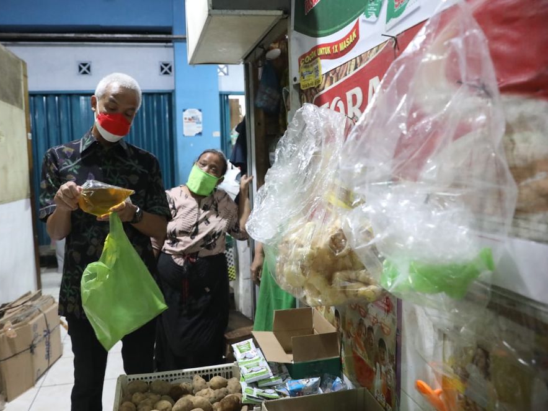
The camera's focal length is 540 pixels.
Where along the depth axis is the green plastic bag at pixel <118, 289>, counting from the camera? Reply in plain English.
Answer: Maybe 175 cm.
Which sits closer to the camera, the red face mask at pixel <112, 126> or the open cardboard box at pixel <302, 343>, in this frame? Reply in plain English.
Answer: The open cardboard box is in front.
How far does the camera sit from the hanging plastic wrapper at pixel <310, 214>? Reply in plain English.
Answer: Maybe 130 cm.
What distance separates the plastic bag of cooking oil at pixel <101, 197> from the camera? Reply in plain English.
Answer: Roughly 170 cm from the viewpoint.
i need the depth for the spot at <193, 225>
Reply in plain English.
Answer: 254 cm.
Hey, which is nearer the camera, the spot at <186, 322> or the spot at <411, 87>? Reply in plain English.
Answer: Closer: the spot at <411, 87>
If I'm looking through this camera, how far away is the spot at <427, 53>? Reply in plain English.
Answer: Maybe 98 cm.
